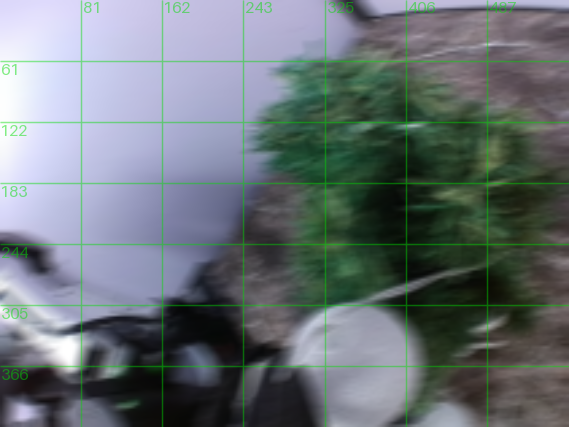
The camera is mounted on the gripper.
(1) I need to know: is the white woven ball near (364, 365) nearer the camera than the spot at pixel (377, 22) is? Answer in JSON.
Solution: {"result": true}
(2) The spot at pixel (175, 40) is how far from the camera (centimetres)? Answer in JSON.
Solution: {"result_cm": 55.2}
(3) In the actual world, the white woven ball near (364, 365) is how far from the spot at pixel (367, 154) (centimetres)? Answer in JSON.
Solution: {"result_cm": 7.0}
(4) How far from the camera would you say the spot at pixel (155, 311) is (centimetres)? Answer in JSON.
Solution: {"result_cm": 45.6}
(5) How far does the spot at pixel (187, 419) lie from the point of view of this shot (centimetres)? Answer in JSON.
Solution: {"result_cm": 18.3}
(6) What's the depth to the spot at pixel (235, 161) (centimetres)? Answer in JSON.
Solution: {"result_cm": 70.3}
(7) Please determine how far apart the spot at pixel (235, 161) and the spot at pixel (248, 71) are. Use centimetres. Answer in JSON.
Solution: {"result_cm": 19.9}
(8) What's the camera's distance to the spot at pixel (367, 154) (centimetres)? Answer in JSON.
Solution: {"result_cm": 10.7}
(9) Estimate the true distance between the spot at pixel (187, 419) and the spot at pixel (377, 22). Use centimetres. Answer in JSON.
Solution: {"result_cm": 78.1}
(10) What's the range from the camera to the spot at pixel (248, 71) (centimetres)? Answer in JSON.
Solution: {"result_cm": 64.4}
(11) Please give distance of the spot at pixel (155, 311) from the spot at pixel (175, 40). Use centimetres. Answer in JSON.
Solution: {"result_cm": 50.0}
